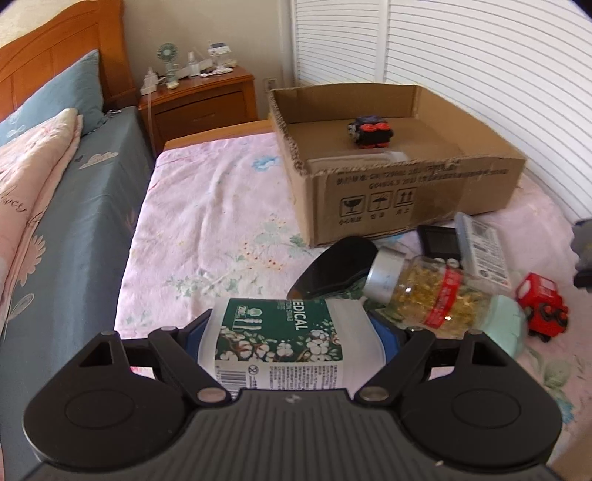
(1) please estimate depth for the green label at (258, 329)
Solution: Approx. 11.4 centimetres
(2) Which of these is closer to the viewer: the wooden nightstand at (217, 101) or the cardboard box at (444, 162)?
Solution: The cardboard box
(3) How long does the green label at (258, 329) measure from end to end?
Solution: Approx. 5.0 centimetres
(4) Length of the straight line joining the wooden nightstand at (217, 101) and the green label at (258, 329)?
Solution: Approx. 107.5 centimetres
